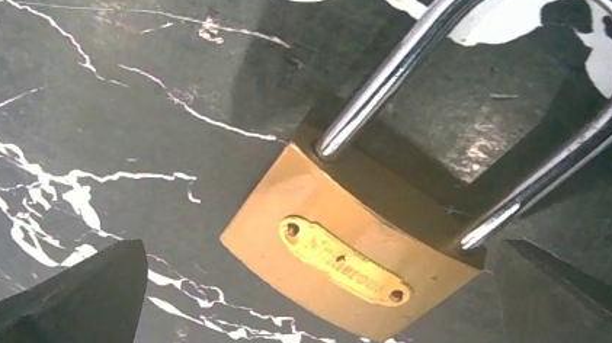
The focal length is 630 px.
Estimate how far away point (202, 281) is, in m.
0.210
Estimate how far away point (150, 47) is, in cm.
15.7
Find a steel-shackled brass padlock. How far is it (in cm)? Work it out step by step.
Pixel: (343, 237)
Edge pixels: (381, 64), (522, 211)
Size in pixels = √((522 - 381)² + (211 - 64)²) = 204 px
Real size ≈ 4.8 cm
Depth = focal length × real size / size in pixels = 630 × 4.8 / 204 = 14.8 cm
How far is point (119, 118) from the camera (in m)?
0.175
